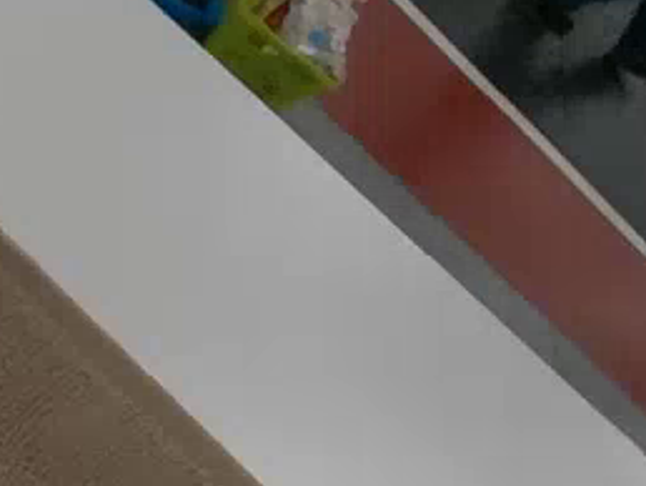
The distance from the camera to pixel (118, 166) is 36.4cm.
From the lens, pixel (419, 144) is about 256.0cm away.
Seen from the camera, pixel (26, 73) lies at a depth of 35.2cm.
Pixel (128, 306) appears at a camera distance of 33.2cm.
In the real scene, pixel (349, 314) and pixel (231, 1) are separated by 162.7cm, point to point.
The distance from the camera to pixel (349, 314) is 42.1cm.
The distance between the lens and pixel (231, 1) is 195.2cm.
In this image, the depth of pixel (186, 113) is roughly 41.0cm.
